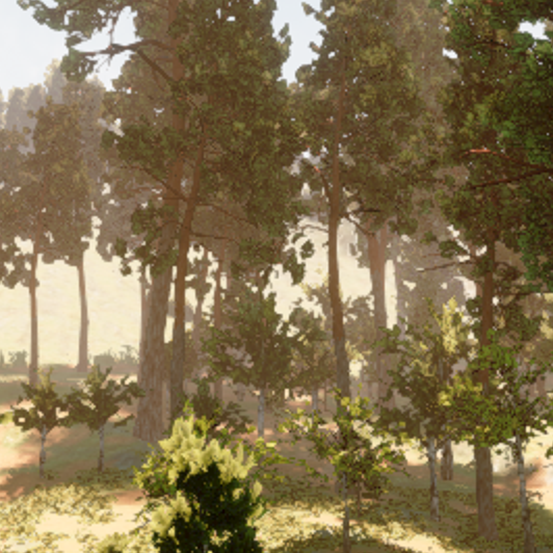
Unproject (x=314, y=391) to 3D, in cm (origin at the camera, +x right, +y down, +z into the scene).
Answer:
(235, 725, 4639)

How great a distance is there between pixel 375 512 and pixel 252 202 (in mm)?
15824

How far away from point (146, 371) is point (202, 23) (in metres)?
21.9

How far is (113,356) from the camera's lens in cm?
7648

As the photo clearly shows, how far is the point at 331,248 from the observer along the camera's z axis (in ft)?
121

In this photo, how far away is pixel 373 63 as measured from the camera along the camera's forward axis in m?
34.9

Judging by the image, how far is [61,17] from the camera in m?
40.3

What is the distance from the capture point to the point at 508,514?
35.2 metres

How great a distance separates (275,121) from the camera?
36338 millimetres

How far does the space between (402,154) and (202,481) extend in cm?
2493

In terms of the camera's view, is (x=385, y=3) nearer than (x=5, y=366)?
Yes

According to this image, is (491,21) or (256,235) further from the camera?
(256,235)

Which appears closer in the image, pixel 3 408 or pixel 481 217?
pixel 481 217

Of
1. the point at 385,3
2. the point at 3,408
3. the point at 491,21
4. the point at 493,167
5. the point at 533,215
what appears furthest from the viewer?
the point at 3,408

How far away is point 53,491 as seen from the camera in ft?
105

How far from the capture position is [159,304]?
43.8m

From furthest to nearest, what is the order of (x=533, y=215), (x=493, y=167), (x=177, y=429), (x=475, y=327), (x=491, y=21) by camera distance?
(x=475, y=327) → (x=493, y=167) → (x=533, y=215) → (x=491, y=21) → (x=177, y=429)

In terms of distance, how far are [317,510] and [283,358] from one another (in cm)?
787

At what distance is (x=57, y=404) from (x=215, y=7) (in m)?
23.9

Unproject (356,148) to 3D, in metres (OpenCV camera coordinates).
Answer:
(4.38, -7.41, 37.05)

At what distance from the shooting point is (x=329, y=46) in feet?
123

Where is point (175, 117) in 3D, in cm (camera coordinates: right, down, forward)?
(-702, -1111, 4414)

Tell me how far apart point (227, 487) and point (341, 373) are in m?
26.9
